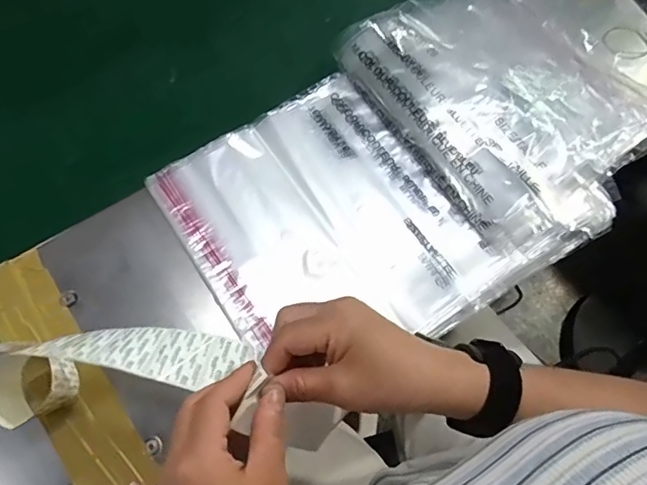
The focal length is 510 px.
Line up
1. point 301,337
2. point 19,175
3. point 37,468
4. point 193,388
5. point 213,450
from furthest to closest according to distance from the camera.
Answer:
1. point 19,175
2. point 37,468
3. point 193,388
4. point 301,337
5. point 213,450

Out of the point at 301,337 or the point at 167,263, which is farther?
the point at 167,263

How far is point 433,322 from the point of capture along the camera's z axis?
0.44 m

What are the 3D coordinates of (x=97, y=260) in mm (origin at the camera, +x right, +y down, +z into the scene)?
(-207, 16, 477)

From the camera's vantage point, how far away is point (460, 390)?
0.30m

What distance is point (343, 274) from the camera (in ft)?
1.50

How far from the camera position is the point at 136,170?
0.59 meters

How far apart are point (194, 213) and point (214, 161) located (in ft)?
0.18

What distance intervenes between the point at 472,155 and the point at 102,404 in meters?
0.39

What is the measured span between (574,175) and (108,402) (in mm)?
462

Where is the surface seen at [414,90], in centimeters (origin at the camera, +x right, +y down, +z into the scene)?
(8.9, -14.8, 50.0)

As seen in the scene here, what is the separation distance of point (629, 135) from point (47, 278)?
551mm

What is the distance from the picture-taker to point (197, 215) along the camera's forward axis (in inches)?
18.67

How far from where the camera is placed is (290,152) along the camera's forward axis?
1.661 feet

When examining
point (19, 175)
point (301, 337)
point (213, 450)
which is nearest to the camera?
point (213, 450)

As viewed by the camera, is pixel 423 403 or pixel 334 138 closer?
pixel 423 403

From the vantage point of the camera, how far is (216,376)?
1.137 ft

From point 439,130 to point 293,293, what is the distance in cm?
20.9

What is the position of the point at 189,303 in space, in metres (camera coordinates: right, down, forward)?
(-0.117, 0.054, 0.451)

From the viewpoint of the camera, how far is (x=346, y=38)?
20.76 inches

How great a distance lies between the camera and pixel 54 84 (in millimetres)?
557

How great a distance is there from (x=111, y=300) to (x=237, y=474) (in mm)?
250
